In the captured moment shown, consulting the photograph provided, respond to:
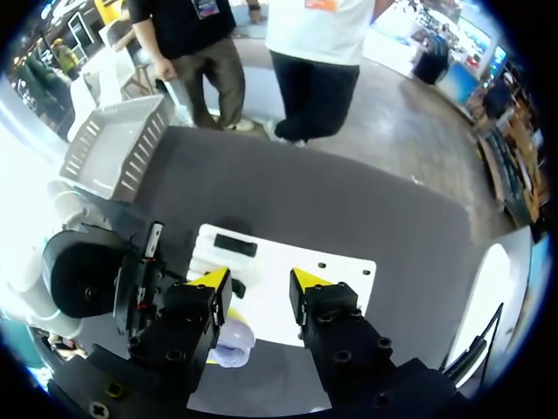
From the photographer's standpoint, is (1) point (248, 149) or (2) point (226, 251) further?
(1) point (248, 149)

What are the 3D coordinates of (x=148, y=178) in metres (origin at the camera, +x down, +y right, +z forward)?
(-0.052, -0.242, 0.315)

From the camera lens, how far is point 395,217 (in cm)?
28.7

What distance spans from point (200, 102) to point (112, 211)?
797 millimetres

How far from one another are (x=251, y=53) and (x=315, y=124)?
5.138 ft

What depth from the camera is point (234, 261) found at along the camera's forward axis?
0.27m

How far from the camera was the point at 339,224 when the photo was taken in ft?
0.94

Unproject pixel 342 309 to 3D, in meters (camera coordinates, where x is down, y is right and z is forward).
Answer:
(0.050, 0.035, 0.072)

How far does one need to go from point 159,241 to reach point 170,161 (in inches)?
6.21

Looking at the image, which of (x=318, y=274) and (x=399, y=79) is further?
(x=399, y=79)

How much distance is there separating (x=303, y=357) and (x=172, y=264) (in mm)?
270

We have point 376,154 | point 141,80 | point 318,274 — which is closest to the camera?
point 318,274

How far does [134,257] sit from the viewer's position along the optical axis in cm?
11.8

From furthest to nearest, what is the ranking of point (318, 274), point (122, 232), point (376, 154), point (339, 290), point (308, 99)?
point (376, 154) → point (308, 99) → point (122, 232) → point (318, 274) → point (339, 290)

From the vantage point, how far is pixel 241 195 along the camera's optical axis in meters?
0.30

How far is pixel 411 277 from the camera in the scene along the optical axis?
0.825ft

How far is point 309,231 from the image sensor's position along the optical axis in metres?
0.28

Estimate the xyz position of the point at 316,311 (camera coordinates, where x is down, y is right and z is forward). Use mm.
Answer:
(49, 22, 73)

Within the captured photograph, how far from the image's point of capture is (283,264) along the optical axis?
264 mm

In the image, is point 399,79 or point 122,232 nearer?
point 122,232

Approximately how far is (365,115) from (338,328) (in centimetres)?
159.3

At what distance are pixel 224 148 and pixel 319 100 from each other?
1.487 ft

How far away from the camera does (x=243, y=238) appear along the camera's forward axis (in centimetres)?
27.7
